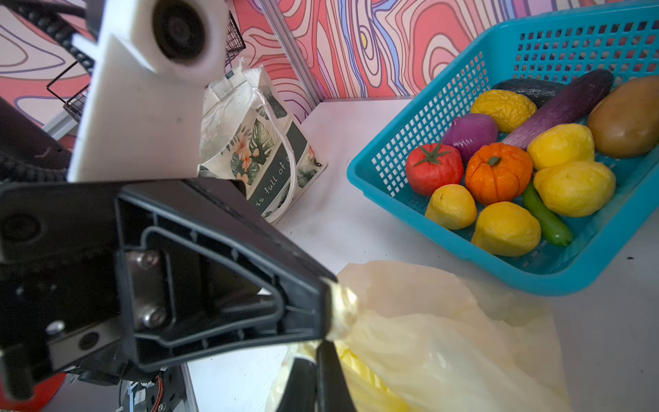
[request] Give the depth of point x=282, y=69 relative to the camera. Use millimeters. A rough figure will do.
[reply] 762
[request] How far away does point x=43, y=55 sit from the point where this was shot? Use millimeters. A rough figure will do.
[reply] 461
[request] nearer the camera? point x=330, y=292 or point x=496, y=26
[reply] point x=330, y=292
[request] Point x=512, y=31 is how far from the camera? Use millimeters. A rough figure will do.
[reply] 356
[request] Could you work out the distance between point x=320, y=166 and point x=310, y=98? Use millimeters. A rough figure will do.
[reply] 387
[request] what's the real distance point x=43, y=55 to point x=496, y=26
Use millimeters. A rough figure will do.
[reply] 838
